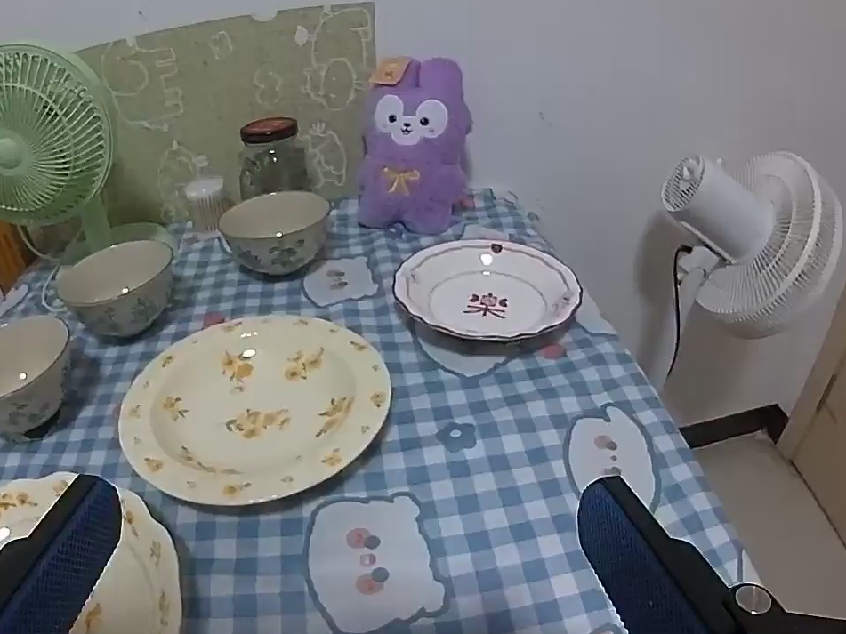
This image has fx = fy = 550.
In the camera image, the green fan at (x=25, y=116) is present on which side of the purple plush: right or left?
left

After a quarter turn clockwise of the image, which of the white floor fan at (x=766, y=221) or the purple plush lies closer to the right edge?
the purple plush

If you subtract the horizontal image position of the white floor fan at (x=766, y=221) from that of the purple plush, measured from the left edge, is the result positive?
no

To slide the white floor fan at (x=766, y=221) toward the green fan at (x=25, y=116), which way do I push it, right or left, from the camera's view?
left

If you pan a magnifier downward starting at the photo's top edge, which of the white floor fan at (x=766, y=221) or the purple plush does it pass over first?
the purple plush

